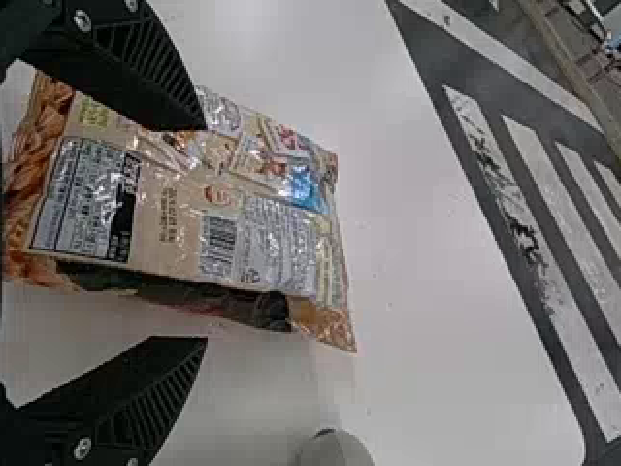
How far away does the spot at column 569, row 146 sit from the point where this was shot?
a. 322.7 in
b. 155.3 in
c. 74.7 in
b
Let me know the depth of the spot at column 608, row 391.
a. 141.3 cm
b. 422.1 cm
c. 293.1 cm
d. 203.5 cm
d
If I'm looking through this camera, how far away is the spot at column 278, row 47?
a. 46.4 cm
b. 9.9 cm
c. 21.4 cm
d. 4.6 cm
a
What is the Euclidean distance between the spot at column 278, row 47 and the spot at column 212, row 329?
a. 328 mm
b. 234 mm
a
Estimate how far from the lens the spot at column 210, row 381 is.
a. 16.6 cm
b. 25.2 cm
b
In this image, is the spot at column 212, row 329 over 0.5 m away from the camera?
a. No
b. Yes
a
